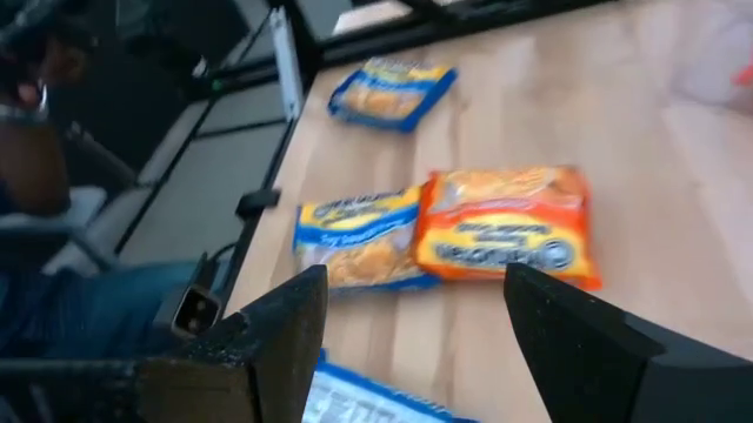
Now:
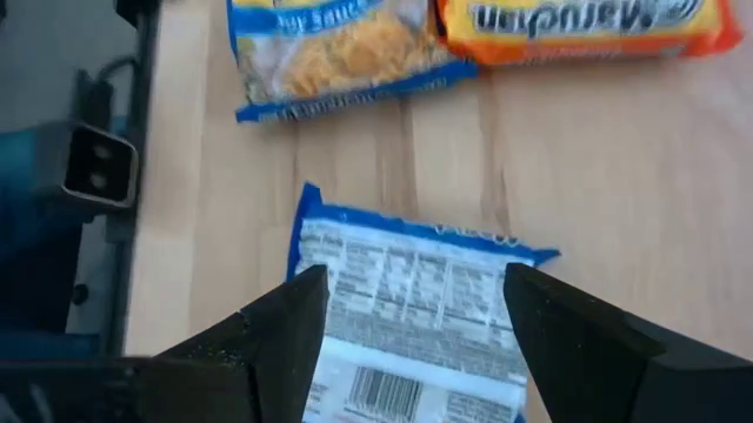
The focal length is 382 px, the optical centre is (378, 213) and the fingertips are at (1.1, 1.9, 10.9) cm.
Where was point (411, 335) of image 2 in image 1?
out of view
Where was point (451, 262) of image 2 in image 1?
[398, 418]
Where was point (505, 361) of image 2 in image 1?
out of view
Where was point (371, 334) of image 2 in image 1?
out of view
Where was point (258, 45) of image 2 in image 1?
[308, 250]
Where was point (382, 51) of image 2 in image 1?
[379, 264]
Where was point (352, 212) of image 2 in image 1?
[341, 370]
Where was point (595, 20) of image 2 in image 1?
[511, 260]
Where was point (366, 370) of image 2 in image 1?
out of view
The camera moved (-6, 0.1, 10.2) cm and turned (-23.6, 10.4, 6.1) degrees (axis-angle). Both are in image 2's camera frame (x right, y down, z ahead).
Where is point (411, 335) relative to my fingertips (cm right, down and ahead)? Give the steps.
Match in image 1: out of view, so can't triangulate
Estimated depth ≈ 17.0 cm
Right of the camera = (x − centre x) × depth / focal length = (411 − 378) × 17.0 / 382 = 1.5 cm
Down from the camera = (y − centre y) × depth / focal length = (335 − 213) × 17.0 / 382 = 5.4 cm
Offset = (right, down, depth) − fingertips = (1.5, 5.4, 17.0) − (1.1, 1.9, 10.9) = (0.4, 3.5, 6.1) cm
Between the fingers? no
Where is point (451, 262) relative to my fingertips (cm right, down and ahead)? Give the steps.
Match in image 1: (398, 418)
Lens distortion: small
With the camera's turn undone = (398, 418) rotated by (23.6, -10.4, -6.1) degrees = (341, 245)
Parallax in x = 341 − 451 = -110 px
Pixels from centre = 341 − 378 = -37 px
Depth = (focal length × move right − pixels from centre × move ahead) / parallax = (382 × (-6) − (-37) × 10.2) / (-110) = (-2292 − (-377.4)) / (-110) = -1914.6 / (-110) = 17.4 cm
Right of the camera = (x − centre x) × depth / focal length = (451 − 378) × 17.4 / 382 = 3.3 cm
Down from the camera = (y − centre y) × depth / focal length = (262 − 213) × 17.4 / 382 = 2.2 cm
Offset = (right, down, depth) − fingertips = (3.3, 2.2, 17.4) − (1.1, 1.9, 10.9) = (2.2, 0.3, 6.5) cm
Between the fingers? no
